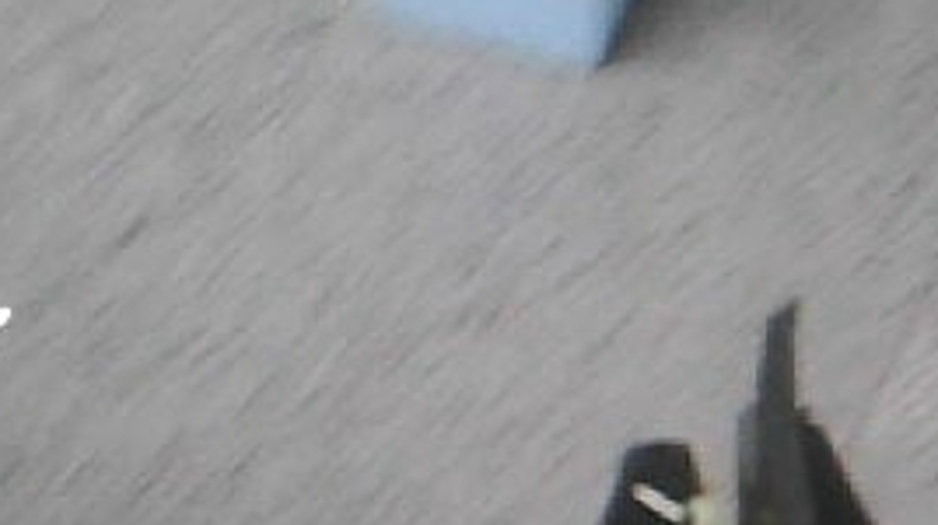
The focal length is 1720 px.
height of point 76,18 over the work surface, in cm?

0.0 cm

